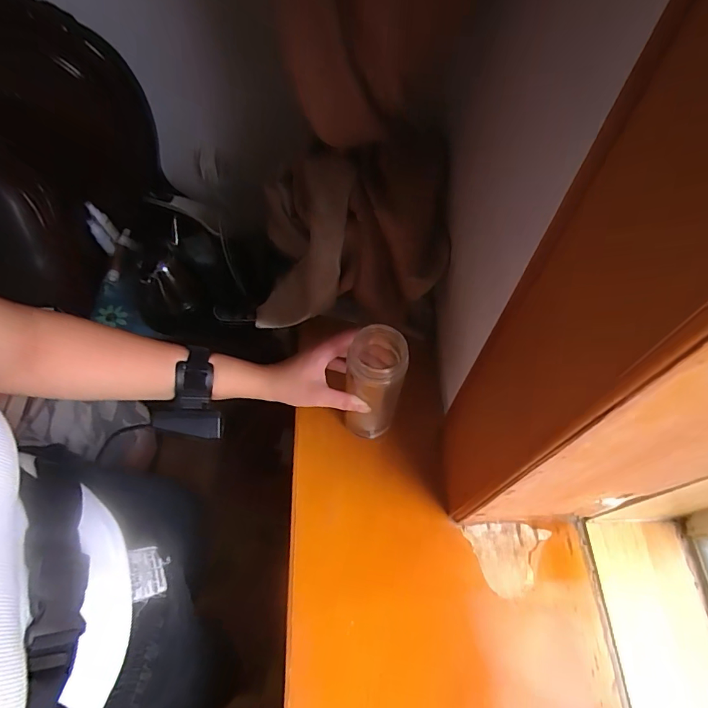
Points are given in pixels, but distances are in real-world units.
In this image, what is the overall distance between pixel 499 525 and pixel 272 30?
0.712 metres

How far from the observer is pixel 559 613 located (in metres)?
0.482

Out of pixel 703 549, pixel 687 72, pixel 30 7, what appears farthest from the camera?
pixel 30 7

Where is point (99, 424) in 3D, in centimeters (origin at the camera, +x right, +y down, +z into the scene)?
(-59.9, 17.1, 106.0)

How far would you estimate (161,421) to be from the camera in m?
0.465

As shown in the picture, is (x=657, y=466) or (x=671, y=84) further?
(x=657, y=466)

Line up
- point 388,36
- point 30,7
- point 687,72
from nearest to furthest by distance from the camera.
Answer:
1. point 687,72
2. point 388,36
3. point 30,7

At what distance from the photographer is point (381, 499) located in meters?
0.538

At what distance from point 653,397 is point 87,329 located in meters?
0.456

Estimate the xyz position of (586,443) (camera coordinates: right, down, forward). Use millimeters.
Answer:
(149, 58, 272)

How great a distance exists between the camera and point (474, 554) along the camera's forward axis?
517mm

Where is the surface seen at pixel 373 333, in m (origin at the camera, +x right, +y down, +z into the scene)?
(0.021, -0.020, 0.464)

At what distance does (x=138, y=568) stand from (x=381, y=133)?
571 millimetres

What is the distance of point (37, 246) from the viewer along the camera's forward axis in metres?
0.982

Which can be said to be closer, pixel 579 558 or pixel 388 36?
pixel 388 36

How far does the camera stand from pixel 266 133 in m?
0.823

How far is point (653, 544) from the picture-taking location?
514mm

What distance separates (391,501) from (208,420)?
24.0 cm

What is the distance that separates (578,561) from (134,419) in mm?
1044

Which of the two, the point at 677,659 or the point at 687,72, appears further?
the point at 677,659

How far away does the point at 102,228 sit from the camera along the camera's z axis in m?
1.067

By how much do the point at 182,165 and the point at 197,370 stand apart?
2.300ft

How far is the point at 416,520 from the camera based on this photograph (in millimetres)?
527
